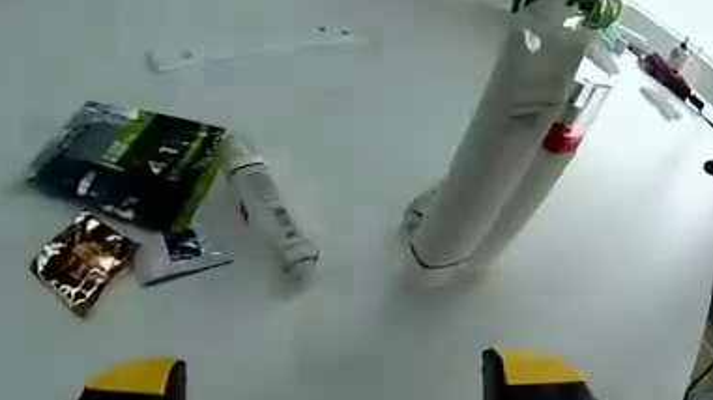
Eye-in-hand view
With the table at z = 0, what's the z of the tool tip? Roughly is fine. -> 0.10 meters
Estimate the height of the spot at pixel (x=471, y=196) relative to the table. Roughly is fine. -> 0.09 meters
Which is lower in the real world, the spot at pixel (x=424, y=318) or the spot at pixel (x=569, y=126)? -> the spot at pixel (x=424, y=318)
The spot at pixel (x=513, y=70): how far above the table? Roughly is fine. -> 0.16 meters
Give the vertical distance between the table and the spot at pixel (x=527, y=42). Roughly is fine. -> 0.18 meters
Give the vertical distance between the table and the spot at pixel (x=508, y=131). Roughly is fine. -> 0.14 meters
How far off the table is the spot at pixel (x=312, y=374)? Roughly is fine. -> 0.00 meters
